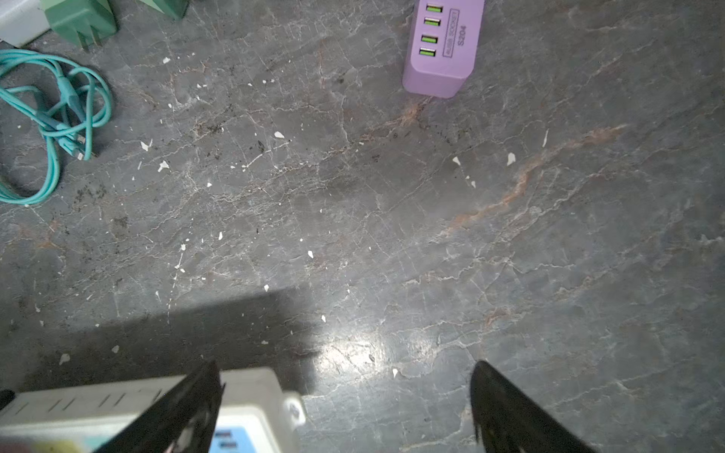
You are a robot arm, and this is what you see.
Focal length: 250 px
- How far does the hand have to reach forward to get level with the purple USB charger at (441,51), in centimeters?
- 16.6 cm more.
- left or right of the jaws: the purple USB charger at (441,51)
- The purple USB charger at (441,51)? right.
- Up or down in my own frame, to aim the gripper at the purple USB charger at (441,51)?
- Move up.
